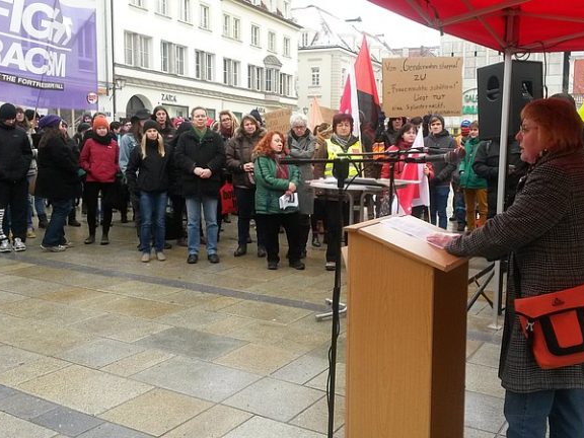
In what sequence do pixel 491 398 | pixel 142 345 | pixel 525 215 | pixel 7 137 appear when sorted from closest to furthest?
pixel 525 215 < pixel 491 398 < pixel 142 345 < pixel 7 137

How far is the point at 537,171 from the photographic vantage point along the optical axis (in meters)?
2.35

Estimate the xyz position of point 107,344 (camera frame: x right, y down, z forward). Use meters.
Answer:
(-1.44, 0.98, 4.83)

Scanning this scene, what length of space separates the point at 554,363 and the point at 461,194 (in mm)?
9696

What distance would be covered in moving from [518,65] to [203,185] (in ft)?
13.8

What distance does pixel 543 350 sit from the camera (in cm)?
231

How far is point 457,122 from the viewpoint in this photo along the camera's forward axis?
154ft

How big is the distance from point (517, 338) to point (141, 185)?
20.4ft

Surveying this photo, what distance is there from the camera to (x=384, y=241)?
2.45 metres

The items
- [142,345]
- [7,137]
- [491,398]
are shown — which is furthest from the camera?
[7,137]

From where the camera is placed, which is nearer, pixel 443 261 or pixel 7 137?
pixel 443 261

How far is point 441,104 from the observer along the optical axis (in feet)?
29.3

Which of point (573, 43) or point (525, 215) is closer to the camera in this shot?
point (525, 215)

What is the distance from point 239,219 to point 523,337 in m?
6.41

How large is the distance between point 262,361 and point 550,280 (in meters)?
2.57

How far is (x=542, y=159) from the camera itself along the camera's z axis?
2377 millimetres

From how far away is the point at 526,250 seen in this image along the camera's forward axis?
2.39 metres

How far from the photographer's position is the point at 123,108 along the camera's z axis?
35.8 metres

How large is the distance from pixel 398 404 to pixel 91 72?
7320 mm

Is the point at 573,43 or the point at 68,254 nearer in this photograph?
the point at 573,43

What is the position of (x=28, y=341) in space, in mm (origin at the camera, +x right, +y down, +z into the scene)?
(-2077, 967, 4917)

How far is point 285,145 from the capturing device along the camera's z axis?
24.6 ft

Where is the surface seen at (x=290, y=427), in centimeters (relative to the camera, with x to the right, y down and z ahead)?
(-1, 117, 340)
